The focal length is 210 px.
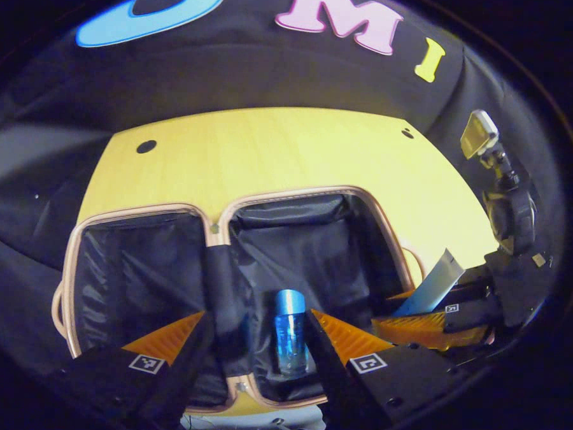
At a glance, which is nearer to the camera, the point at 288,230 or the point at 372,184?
the point at 288,230

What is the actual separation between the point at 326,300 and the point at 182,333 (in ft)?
0.738

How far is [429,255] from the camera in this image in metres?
0.352

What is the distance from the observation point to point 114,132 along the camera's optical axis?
351 mm

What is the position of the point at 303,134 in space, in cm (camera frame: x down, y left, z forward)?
(-23.2, -4.7, 49.1)

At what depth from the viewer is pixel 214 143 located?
421 mm

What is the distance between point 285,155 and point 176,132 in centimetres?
28.2

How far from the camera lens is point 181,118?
458 mm

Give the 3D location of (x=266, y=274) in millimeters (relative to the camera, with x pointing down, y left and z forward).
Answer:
(94, 27, 273)

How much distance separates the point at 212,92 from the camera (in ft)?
1.245

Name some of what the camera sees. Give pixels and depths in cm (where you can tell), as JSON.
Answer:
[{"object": "blue bottle", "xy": [290, 334]}, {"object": "pale blue tube", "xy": [433, 286]}, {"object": "suitcase", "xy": [137, 277], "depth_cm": 22.4}, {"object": "pale wooden table", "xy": [265, 153], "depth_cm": 42.7}]

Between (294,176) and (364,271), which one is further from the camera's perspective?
(294,176)

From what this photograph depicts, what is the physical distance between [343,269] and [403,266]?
0.095m

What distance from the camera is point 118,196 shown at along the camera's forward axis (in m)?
0.305

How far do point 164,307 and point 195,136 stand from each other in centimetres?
42.0

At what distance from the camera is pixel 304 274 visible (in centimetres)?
28.7

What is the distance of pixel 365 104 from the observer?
0.568 m

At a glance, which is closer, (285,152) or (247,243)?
(247,243)
